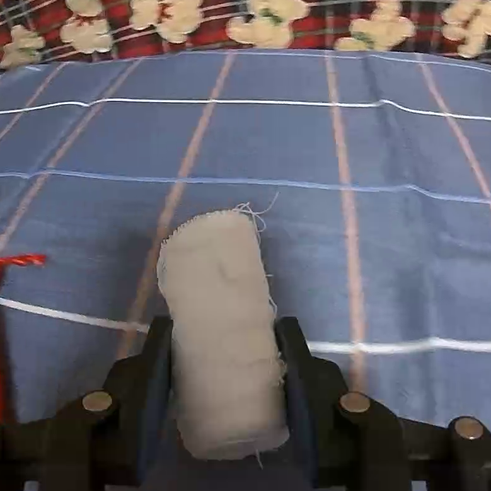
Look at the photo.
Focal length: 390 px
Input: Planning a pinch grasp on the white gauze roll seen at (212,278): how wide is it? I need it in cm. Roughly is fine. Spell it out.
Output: three centimetres
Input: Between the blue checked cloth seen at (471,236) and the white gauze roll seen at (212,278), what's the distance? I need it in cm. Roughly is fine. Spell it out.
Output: fourteen centimetres
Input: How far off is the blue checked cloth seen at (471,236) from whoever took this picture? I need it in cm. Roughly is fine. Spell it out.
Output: sixteen centimetres
